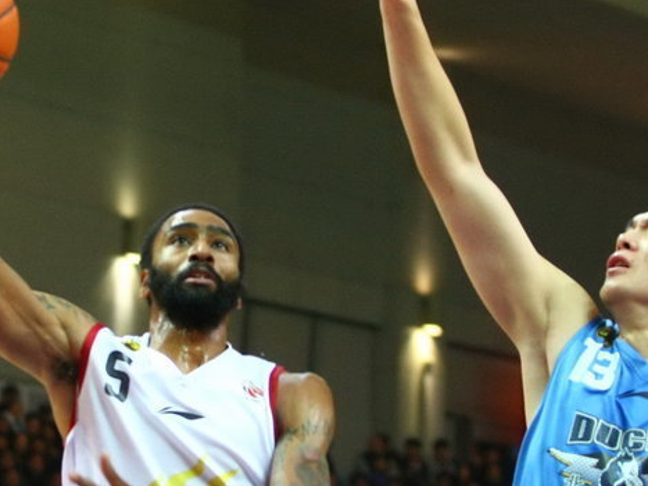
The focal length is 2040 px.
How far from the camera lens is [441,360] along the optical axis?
27642 mm

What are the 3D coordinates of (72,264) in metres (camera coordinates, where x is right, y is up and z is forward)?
(-2.80, -0.24, 22.78)

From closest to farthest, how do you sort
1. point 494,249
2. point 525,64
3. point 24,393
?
1. point 494,249
2. point 24,393
3. point 525,64

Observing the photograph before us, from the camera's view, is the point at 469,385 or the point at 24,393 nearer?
the point at 24,393

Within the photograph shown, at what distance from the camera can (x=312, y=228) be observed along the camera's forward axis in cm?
2630

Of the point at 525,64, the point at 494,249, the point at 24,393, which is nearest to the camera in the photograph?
the point at 494,249

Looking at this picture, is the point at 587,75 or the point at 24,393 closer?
the point at 24,393

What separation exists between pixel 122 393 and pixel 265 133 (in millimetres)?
20661

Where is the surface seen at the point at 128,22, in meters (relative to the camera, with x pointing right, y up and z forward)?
(-2.24, 2.52, 23.45)

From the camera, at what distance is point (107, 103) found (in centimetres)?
2320

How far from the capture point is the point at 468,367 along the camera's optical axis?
1111 inches

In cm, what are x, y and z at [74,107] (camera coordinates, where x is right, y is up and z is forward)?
(-279, 151, 2290)

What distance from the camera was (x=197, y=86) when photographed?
2426 centimetres

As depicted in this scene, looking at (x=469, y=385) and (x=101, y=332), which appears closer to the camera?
(x=101, y=332)

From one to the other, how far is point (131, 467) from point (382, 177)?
21983mm

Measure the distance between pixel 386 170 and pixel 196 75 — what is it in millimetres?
3987

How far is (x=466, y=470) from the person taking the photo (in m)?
24.3

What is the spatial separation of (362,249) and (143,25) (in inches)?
193

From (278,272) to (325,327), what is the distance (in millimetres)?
1167

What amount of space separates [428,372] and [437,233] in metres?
1.93

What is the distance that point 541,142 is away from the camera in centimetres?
2923

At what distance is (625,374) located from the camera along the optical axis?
4815 millimetres

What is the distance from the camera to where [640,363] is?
4862mm
